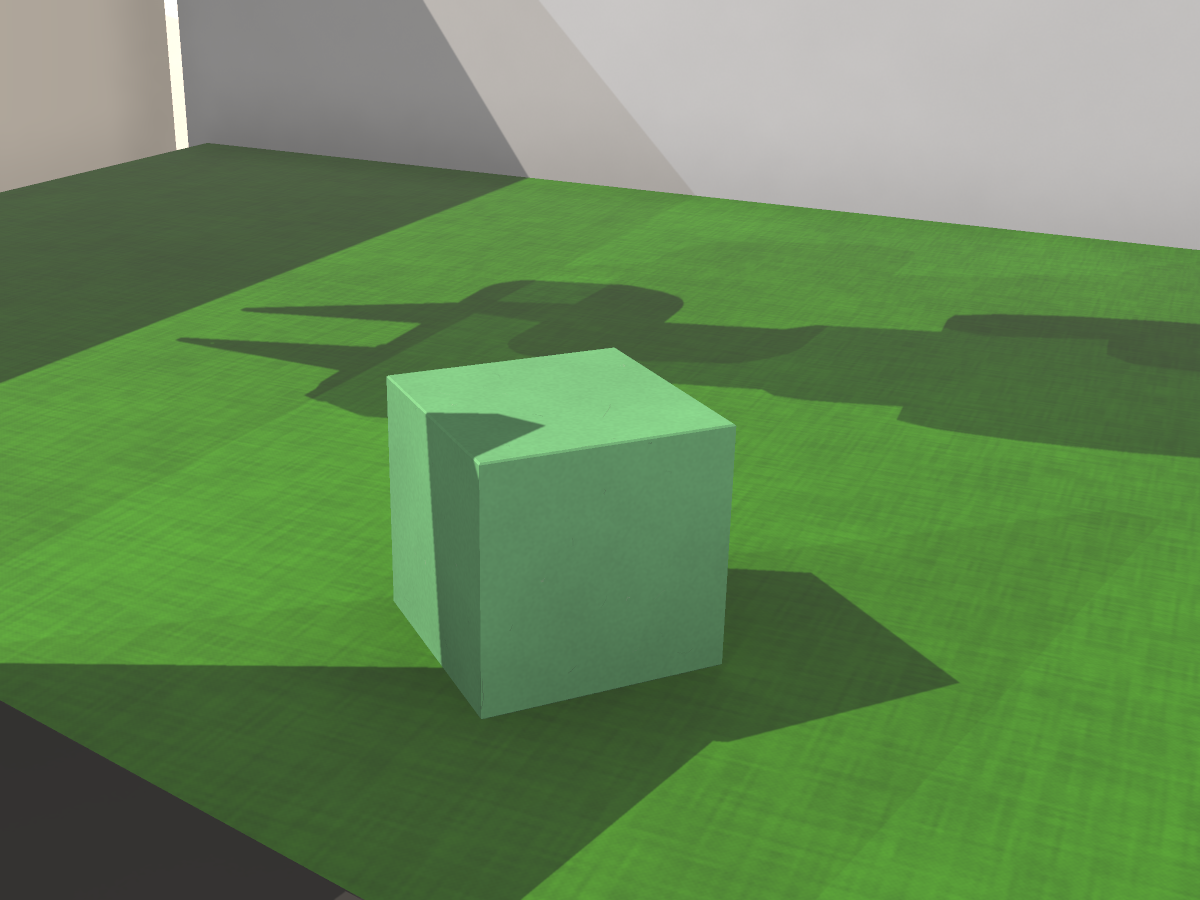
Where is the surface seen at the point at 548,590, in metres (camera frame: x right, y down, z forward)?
(-0.009, 0.023, 0.244)

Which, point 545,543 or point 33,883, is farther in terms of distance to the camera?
point 545,543

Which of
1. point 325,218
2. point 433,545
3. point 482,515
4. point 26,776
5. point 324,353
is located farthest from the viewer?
point 325,218

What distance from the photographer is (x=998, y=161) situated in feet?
1.963

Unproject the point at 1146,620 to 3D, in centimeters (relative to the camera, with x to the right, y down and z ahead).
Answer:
(10.7, 3.3, 28.7)

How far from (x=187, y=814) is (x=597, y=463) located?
83 millimetres

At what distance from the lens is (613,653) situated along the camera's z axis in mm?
255

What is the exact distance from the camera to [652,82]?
0.646m

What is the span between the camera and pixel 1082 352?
449 mm

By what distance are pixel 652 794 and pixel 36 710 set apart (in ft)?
0.345

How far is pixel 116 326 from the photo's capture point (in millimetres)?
452

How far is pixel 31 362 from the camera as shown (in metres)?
0.418

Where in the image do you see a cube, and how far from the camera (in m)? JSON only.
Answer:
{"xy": [558, 525], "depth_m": 0.241}

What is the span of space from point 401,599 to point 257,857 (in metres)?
0.092

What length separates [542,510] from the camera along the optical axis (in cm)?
23.8

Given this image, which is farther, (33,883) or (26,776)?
(26,776)

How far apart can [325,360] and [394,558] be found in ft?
0.513

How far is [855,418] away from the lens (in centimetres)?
39.0
